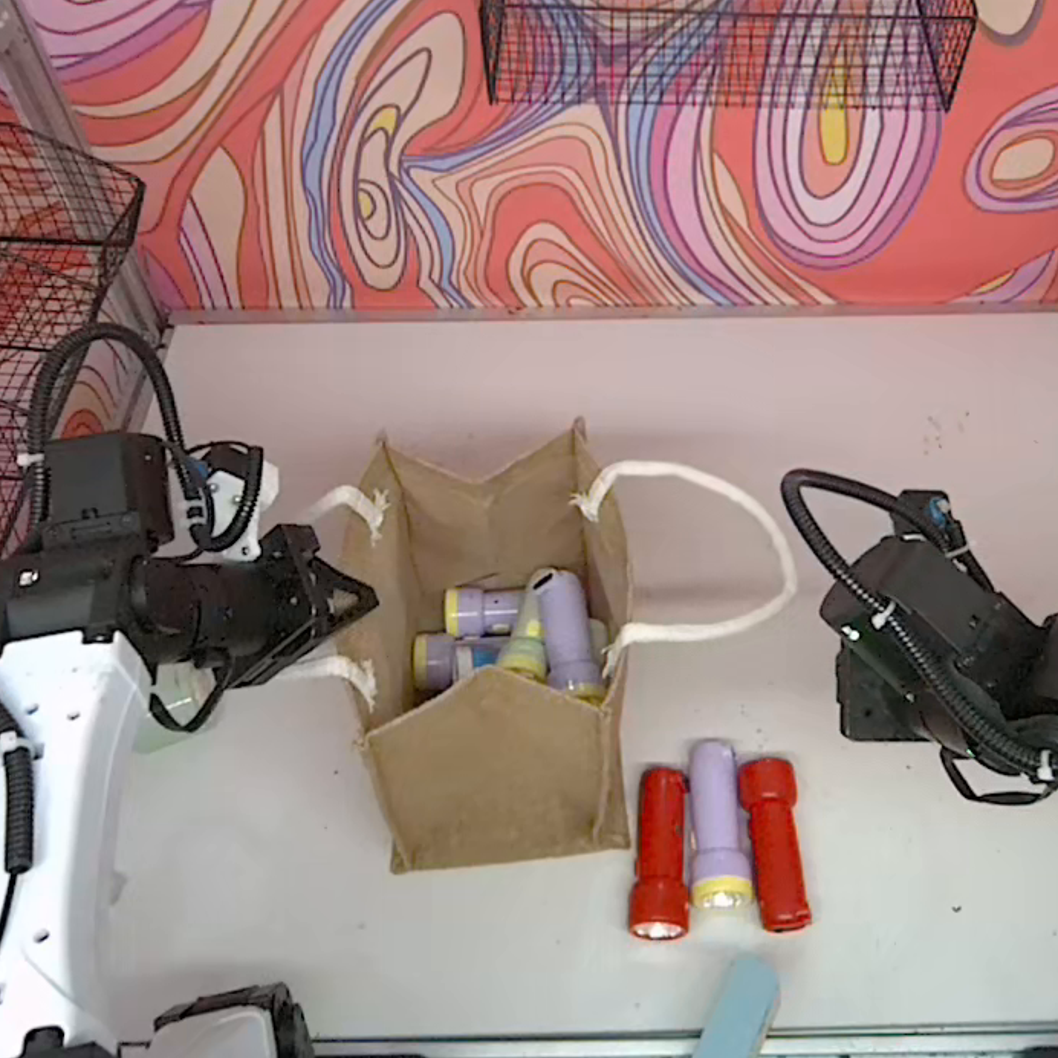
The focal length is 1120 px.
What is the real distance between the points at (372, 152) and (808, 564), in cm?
74.3
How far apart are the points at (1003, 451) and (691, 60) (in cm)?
48.8
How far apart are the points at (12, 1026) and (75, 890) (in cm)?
5.2
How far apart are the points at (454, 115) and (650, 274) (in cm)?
28.3
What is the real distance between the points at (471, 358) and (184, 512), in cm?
64.1
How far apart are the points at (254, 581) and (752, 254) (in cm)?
71.2
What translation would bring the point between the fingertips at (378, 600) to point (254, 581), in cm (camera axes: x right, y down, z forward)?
-5.1, -2.6, -9.8
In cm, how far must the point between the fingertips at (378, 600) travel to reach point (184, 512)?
14.2
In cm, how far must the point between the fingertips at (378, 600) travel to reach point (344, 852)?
23.8
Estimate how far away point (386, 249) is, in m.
1.199
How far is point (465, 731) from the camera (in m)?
0.706
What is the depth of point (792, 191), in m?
1.158
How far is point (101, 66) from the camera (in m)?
1.017
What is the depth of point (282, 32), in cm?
101.0
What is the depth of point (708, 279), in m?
1.245
